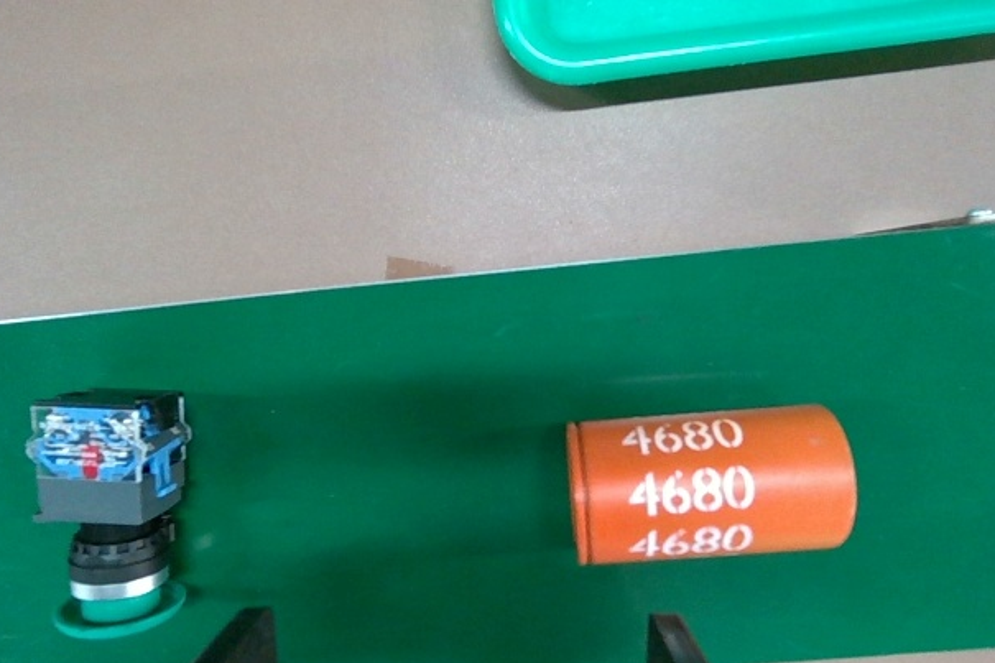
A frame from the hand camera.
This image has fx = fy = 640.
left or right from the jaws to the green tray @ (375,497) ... Left.
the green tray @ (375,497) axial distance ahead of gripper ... 6.1 cm.
